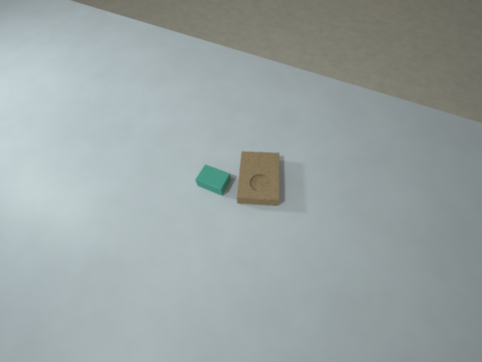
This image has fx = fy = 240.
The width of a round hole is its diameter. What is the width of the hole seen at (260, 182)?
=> 0.03m.
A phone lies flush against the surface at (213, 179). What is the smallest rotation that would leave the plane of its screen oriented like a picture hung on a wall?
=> 90 deg.
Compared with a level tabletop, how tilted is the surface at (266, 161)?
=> 0 deg.
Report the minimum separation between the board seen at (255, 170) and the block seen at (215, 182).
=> 0.01m.
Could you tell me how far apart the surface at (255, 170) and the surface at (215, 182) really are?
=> 0.06m.
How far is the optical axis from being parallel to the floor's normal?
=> 32 deg.
